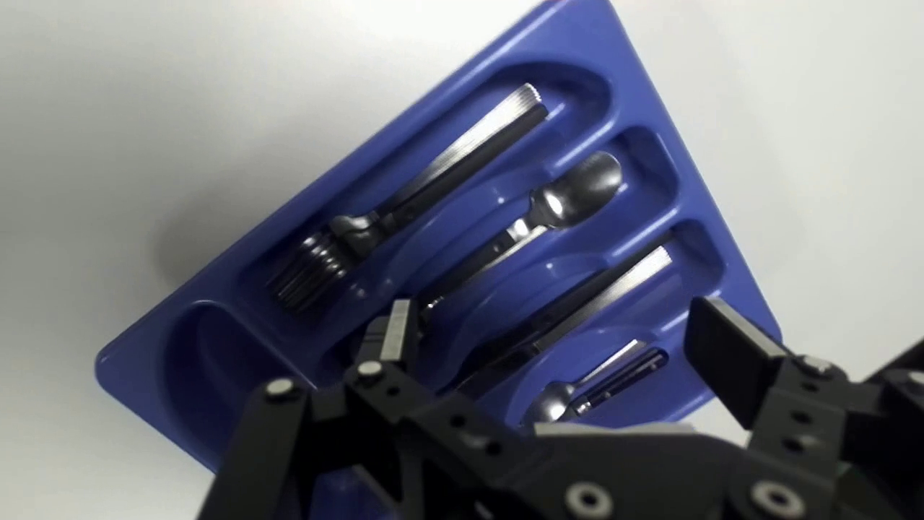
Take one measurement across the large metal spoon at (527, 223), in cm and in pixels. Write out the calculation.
Physical size ≈ 12.4 cm
Edge pixels: (449, 271), (620, 168)
Apparent size = √((620 − 449)² + (271 − 168)²) = 200 px
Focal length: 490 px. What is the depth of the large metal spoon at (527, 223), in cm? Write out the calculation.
Distance from the camera = focal length × physical size / apparent size = 490 × 12.4 / 200 = 30.4 cm
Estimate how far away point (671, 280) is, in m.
0.33
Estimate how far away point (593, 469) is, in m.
0.08
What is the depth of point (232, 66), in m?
0.27
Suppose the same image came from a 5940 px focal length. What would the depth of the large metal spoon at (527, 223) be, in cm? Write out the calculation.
Distance from the camera = focal length × physical size / apparent size = 5940 × 12.4 / 200 = 368.3 cm
